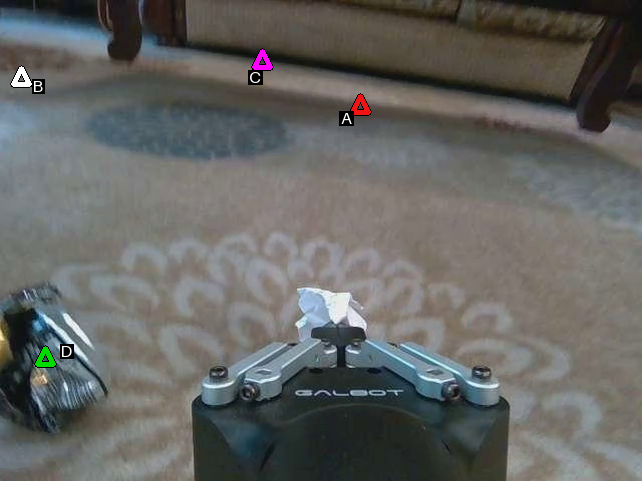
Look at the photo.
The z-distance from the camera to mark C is 1.73 metres.
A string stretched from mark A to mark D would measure 1.07 metres.
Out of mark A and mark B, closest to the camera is mark B.
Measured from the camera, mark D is 0.19 metres away.
